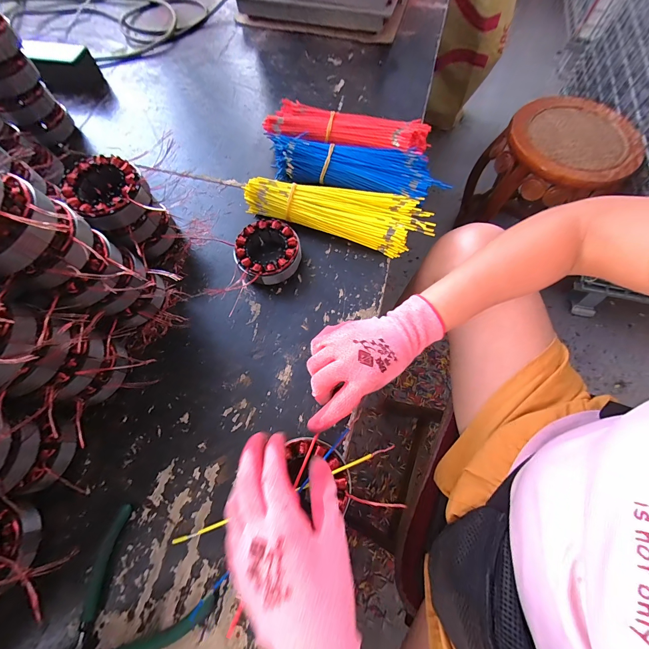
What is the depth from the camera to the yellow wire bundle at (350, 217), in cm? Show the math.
Edge pixels: (244, 200), (434, 230)
Actual size across the line of sight ≈ 28.2 cm
Size in pixels = √((434 − 244)² + (230 − 200)²) = 192 px
Focal length ≈ 300 px
Distance from the camera = focal length × actual size / size in pixels = 300 × 28.2 / 192 = 44.1 cm
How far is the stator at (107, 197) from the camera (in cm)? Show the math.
Edge pixels: (78, 162), (136, 220)
Actual size across the line of sight ≈ 10.0 cm
Size in pixels = √((136 − 78)² + (220 − 162)²) = 82 px
Distance from the camera = focal length × actual size / size in pixels = 300 × 10.0 / 82 = 36.6 cm
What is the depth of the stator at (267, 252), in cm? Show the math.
Edge pixels: (233, 253), (301, 253)
Actual size across the line of sight ≈ 9.5 cm
Size in pixels = 301 − 233 = 68 px
Distance from the camera = focal length × actual size / size in pixels = 300 × 9.5 / 68 = 41.9 cm
